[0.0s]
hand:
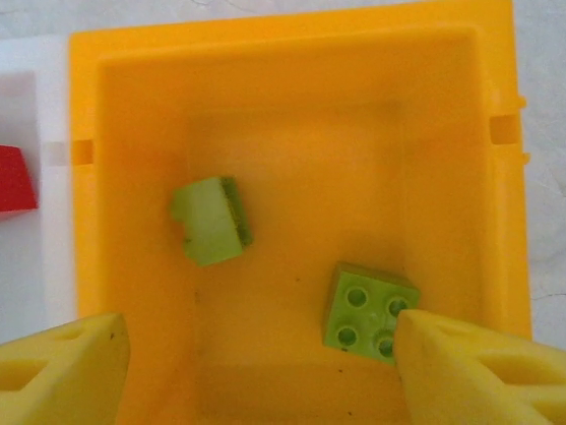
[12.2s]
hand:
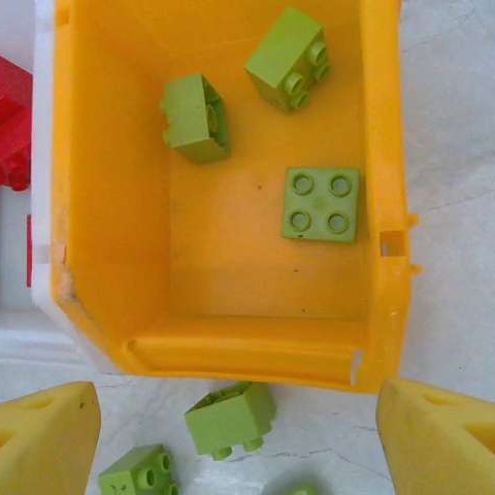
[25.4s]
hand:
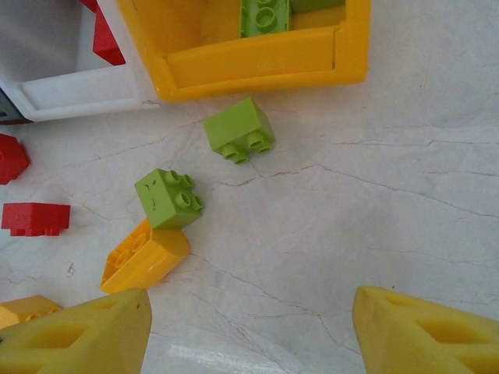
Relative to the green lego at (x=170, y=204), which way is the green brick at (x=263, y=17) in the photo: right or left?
right
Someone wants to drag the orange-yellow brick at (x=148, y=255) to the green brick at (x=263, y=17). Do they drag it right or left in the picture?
right
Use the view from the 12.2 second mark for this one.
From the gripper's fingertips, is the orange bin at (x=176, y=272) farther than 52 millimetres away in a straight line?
yes
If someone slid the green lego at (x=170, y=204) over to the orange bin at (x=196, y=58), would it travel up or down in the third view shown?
up
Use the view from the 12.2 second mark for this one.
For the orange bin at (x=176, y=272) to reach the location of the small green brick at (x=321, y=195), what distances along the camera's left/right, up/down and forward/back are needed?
67 millimetres to the right / 36 millimetres up / 40 millimetres back
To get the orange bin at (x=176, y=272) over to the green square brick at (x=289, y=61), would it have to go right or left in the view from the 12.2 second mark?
right
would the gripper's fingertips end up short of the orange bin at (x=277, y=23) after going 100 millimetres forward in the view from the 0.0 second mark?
no
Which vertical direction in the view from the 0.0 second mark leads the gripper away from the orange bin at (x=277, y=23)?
down
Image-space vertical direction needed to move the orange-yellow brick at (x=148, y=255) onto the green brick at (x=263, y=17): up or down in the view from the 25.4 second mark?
up
